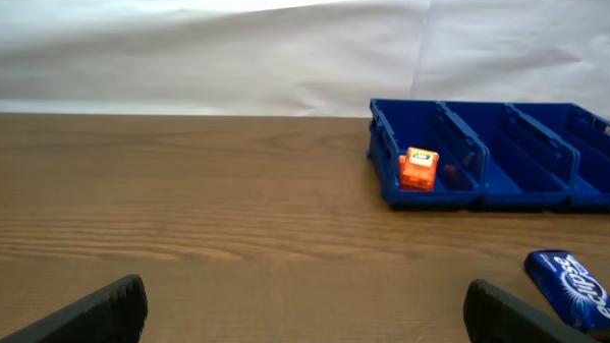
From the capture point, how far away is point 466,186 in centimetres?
37.5

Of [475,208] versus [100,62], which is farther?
[100,62]

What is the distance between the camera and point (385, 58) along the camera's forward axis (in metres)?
0.552

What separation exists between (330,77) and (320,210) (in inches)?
10.87

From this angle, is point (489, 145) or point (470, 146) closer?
point (470, 146)

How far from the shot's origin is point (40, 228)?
342 millimetres

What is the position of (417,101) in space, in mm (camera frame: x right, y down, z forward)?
(159, -100, 473)

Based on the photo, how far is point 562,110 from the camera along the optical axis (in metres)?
0.479

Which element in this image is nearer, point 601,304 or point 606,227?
point 601,304

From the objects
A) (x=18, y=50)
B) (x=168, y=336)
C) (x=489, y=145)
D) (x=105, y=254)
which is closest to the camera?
(x=168, y=336)

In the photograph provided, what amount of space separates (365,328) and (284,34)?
0.443m

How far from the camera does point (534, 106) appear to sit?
48.7cm

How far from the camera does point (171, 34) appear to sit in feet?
1.721

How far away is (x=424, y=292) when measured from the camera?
0.961ft

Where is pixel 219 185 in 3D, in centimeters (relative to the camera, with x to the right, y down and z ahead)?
(-10.9, 1.8, 42.0)

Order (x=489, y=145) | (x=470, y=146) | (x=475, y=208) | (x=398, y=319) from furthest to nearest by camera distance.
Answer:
(x=489, y=145)
(x=475, y=208)
(x=470, y=146)
(x=398, y=319)

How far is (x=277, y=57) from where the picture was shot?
0.548 m

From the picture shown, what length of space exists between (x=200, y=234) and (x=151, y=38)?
1.194ft

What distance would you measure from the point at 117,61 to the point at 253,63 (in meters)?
0.228

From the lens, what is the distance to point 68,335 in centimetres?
6.9

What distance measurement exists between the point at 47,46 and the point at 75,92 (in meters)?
0.080

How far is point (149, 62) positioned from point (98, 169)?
21.0cm

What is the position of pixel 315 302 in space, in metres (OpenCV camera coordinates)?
(0.009, 0.112, 0.280)
